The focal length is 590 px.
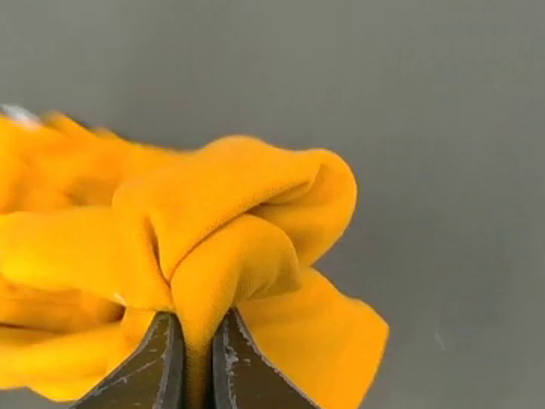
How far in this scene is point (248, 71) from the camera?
450 mm

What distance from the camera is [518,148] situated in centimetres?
43.0

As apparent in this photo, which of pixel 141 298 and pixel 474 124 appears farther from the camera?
pixel 474 124

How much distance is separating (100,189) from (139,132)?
0.060 meters

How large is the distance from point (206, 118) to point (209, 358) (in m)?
0.352

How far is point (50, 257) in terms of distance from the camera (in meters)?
0.167

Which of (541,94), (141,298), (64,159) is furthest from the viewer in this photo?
(541,94)

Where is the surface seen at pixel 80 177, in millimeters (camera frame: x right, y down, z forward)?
(-134, -19, 405)

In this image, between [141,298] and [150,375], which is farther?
[141,298]

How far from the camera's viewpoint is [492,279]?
1.356ft

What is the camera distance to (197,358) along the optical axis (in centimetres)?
10.6

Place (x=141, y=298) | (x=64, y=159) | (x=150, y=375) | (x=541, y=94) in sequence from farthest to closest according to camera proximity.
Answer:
1. (x=541, y=94)
2. (x=64, y=159)
3. (x=141, y=298)
4. (x=150, y=375)

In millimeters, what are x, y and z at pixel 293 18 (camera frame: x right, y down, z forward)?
(15, -140, 456)

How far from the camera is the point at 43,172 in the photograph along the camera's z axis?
40.8 centimetres

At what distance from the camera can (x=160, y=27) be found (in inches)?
18.10

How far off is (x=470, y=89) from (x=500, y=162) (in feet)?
0.185

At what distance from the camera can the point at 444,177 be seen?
0.428 meters

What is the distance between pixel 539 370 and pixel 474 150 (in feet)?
0.508

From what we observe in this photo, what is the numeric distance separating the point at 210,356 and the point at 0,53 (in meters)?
0.438

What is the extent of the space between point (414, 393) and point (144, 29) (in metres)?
0.333

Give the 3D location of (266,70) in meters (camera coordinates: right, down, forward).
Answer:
(-0.005, -0.100, 0.449)

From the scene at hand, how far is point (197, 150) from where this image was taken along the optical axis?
1.441ft
